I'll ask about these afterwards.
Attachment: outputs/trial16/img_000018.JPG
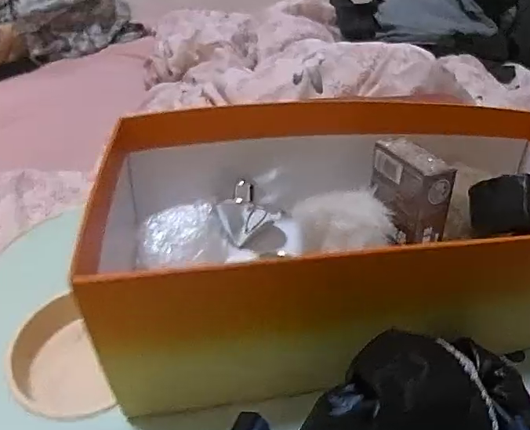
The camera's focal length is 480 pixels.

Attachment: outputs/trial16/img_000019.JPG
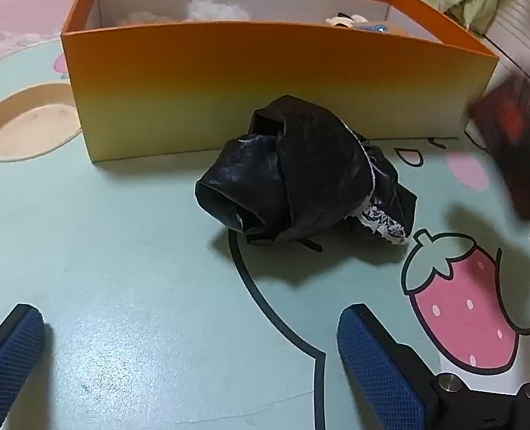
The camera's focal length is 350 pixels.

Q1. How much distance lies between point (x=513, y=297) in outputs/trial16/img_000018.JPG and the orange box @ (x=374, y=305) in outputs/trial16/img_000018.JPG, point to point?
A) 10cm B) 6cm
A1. B

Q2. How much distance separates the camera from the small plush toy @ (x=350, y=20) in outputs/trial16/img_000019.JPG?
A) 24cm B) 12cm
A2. A

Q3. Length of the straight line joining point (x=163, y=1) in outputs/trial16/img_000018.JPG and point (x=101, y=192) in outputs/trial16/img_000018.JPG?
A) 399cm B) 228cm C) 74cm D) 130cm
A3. D

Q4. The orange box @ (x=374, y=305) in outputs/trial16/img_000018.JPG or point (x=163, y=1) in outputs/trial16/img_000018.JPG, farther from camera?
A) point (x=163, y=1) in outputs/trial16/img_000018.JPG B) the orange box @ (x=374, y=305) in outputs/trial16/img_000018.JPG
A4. A

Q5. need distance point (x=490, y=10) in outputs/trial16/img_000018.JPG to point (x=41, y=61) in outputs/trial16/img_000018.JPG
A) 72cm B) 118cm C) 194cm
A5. B

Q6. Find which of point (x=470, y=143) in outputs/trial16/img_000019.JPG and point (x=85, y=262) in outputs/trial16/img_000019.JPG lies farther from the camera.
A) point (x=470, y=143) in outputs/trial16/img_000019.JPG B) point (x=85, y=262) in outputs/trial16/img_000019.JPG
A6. A

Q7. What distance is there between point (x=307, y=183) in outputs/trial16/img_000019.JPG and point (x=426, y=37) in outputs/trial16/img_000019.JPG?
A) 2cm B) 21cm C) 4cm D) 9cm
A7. B

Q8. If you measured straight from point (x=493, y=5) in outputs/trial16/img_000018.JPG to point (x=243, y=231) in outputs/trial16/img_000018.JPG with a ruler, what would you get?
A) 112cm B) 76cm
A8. A

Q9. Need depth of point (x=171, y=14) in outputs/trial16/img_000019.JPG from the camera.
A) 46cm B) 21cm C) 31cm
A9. B

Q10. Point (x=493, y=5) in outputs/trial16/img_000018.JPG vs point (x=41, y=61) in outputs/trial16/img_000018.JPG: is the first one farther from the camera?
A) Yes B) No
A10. B

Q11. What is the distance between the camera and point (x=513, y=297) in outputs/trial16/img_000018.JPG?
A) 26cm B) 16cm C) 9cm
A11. B

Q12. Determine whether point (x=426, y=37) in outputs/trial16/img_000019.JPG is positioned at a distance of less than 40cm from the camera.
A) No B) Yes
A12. B

